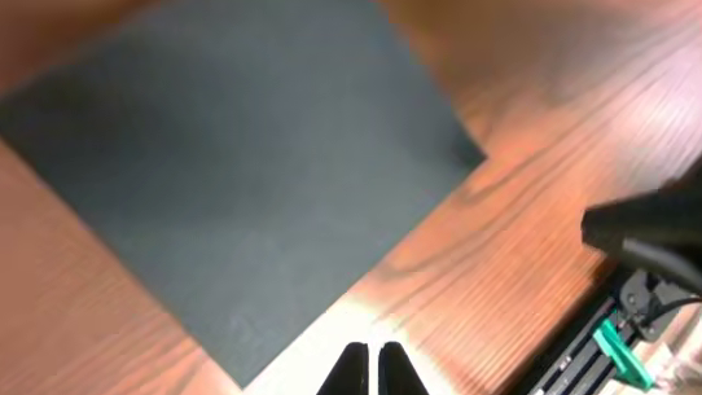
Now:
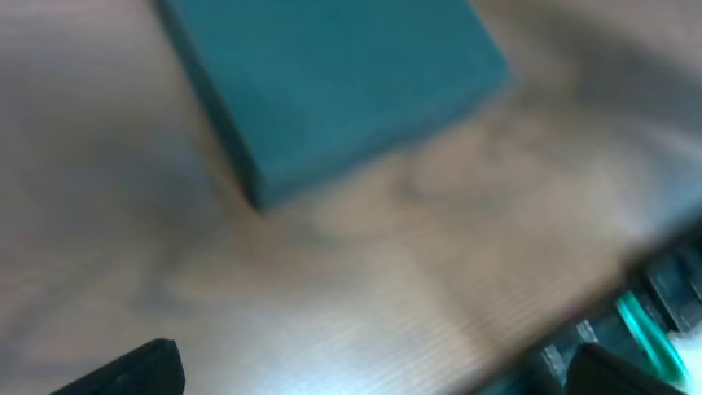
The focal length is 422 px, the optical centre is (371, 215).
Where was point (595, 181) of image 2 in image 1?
[568, 198]
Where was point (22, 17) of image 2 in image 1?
out of view
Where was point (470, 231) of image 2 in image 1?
[453, 290]
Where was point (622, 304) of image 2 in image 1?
[597, 327]
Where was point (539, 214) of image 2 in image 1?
[517, 251]
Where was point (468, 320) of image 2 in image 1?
[460, 377]
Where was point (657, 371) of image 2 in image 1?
[626, 375]
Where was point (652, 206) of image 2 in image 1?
hidden
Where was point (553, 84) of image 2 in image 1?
[522, 95]
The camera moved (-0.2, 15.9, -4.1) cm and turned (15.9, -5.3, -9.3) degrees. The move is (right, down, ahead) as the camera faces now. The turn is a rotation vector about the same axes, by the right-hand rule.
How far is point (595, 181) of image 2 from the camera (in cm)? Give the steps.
In image 1: (568, 198)
Lens distortion: small
Corrected for the turn = (568, 198) rotated by (-15.9, 5.3, 9.3) degrees = (617, 358)
Shift in y = 358 − 181 = 177 px
Pixels from centre = 358 − 215 = 143 px
Depth = (focal length × move down − pixels from centre × move ahead) / shift = (422 × 15.9 − 143 × (-4.1)) / 177 = (6709.8 − (-586.3)) / 177 = 7296.1 / 177 = 41.2 cm
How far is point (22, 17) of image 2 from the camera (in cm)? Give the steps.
In image 1: out of view, so can't triangulate
Depth by eye ≈ 30.7 cm
